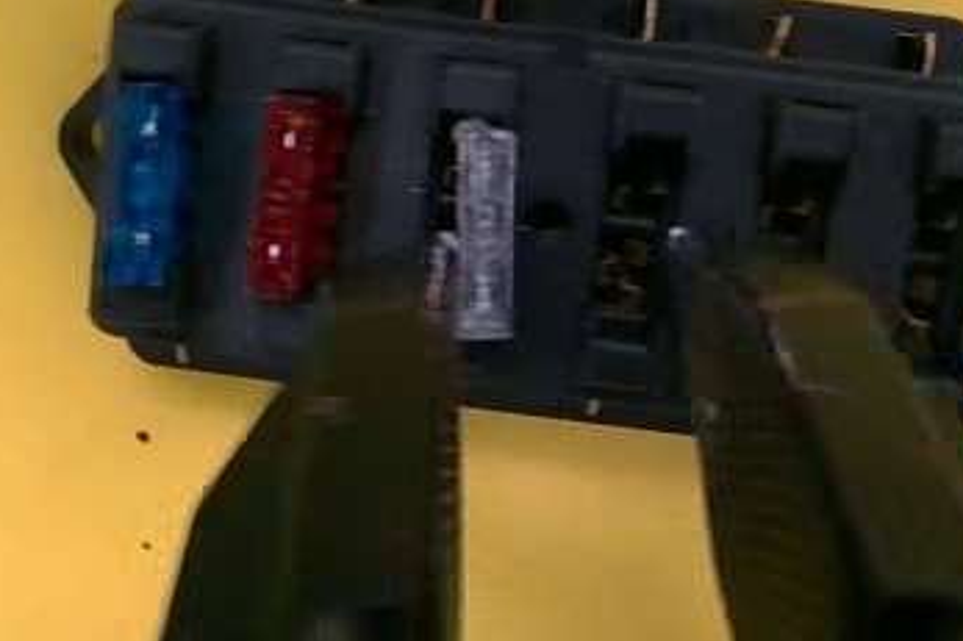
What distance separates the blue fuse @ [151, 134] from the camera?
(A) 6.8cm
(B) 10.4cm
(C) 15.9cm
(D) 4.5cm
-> B
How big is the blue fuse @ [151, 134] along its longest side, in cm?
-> 1.9cm
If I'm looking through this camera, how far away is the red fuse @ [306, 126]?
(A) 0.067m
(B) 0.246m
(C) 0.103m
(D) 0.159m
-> C
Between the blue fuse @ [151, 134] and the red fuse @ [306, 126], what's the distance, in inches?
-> 0.6in
